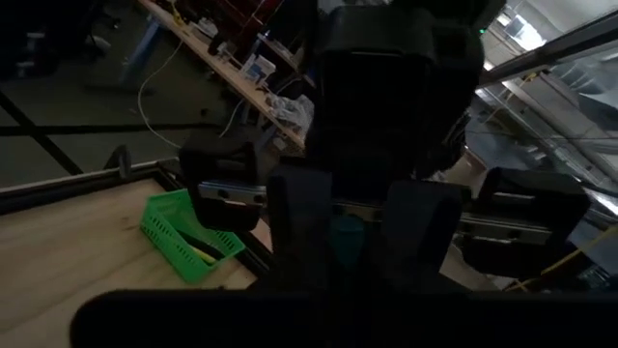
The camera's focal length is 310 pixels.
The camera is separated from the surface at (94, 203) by 477 millimeters.
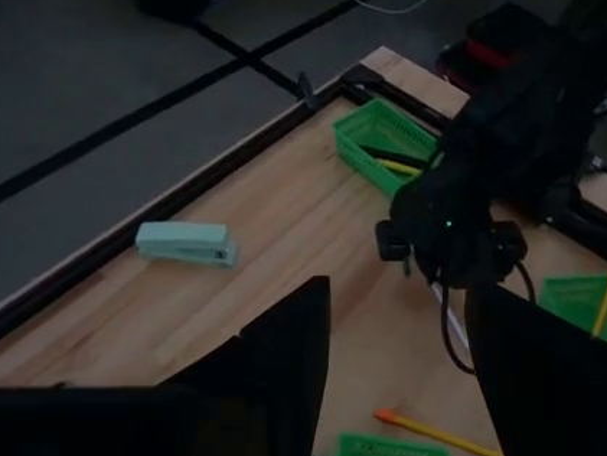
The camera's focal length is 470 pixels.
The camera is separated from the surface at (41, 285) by 585 millimeters.
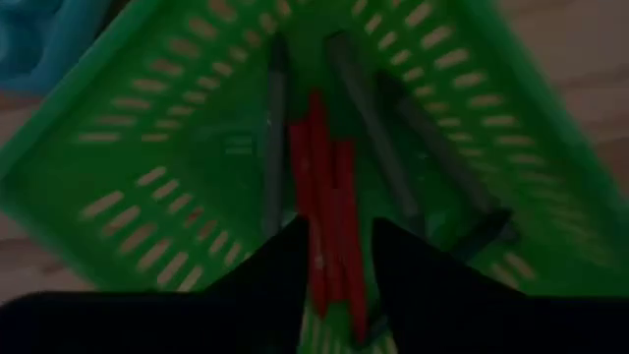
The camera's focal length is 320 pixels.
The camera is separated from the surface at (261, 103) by 122 millimeters.
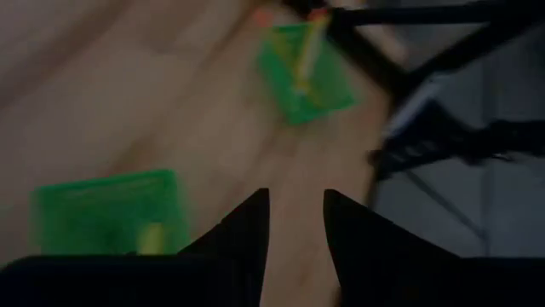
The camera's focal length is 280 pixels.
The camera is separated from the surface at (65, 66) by 307 millimeters.
